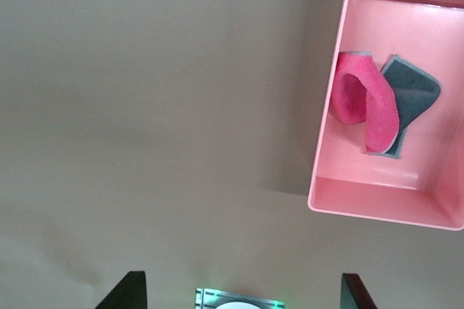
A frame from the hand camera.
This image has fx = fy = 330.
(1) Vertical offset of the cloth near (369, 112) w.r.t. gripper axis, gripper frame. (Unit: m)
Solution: up by 0.09
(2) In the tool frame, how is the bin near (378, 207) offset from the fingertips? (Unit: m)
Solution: right by 0.19, down by 0.05, forward by 0.35
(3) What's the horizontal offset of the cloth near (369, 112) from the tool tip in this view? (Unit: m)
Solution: right by 0.15
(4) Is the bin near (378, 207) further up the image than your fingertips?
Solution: yes
